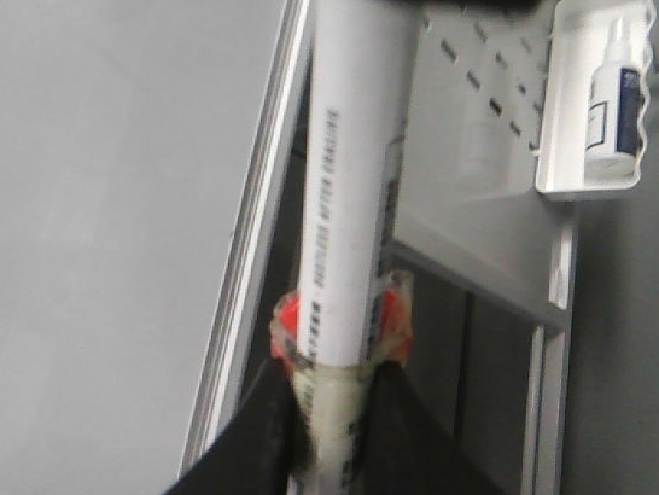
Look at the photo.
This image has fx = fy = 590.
> dist pixel (397, 103) to pixel (611, 279) in metres? A rough figure will do. Format: JSON
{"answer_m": 0.99}
> Give me the range from the camera to pixel (611, 279). (Unit: metres) A rough figure will do. Format: JSON
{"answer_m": 0.96}
> Which is the far one, pixel (397, 103) or pixel (653, 233)? Format: JSON
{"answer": "pixel (653, 233)"}
> distance from pixel (454, 54) to pixel (653, 233) in metres? A rough figure will do. Format: JSON
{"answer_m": 0.69}
> Give the depth of pixel (445, 484) relative to the camera. (Unit: metres) A rough figure will do. Format: JSON
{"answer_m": 0.07}
> What's the range from the camera to pixel (454, 54) in metres? A rough figure will do. Format: JSON
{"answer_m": 0.42}
> Find out if pixel (431, 29) is farther than 0.75 m from the camera
Format: JSON
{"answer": false}
> How much is the distance from pixel (431, 29) to pixel (445, 484) in metres? A rough figure will do. Format: JSON
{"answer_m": 0.37}
